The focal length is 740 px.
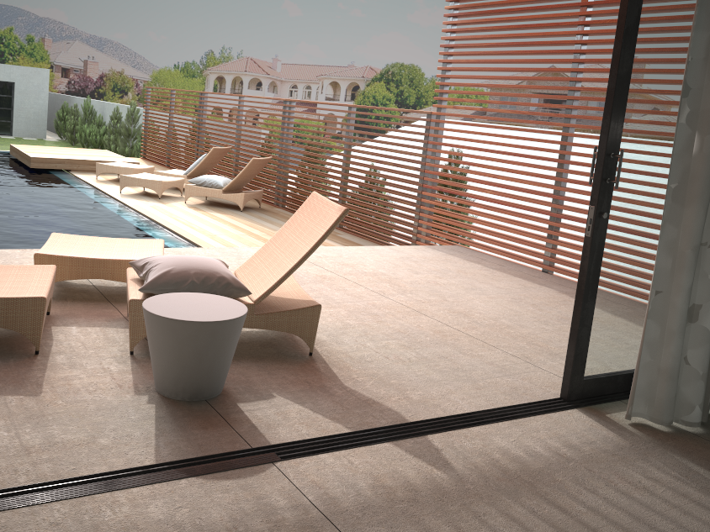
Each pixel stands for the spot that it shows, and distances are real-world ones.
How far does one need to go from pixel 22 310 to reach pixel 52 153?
1172 centimetres

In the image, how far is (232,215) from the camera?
34.7 ft

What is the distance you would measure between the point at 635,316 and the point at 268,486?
2284 mm

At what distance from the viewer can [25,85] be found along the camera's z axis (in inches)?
1116

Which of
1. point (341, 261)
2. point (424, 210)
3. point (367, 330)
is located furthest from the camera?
point (424, 210)

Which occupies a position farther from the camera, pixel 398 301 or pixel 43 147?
pixel 43 147

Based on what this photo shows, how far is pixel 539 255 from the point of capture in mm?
7310

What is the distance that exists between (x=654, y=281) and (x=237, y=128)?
416 inches

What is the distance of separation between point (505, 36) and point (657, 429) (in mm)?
5063

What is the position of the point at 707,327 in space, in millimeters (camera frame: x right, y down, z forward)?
(1642, 282, 3559)

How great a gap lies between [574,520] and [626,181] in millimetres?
1764

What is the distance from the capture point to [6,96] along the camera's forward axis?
28182 mm

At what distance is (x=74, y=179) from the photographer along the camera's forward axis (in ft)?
41.5

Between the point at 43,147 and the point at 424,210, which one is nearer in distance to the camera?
the point at 424,210

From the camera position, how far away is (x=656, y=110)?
372cm

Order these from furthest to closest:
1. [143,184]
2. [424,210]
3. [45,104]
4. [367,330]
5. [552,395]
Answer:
[45,104], [143,184], [424,210], [367,330], [552,395]

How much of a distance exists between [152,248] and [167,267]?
1.23 meters

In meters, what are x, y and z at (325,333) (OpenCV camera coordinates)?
(-0.18, 0.41, 4.54)

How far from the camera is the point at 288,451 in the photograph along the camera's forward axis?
292cm

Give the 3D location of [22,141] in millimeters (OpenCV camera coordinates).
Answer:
(-12274, -4579, 26728)

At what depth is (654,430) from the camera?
3.58 m

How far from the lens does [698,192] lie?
338 cm

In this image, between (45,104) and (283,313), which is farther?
(45,104)
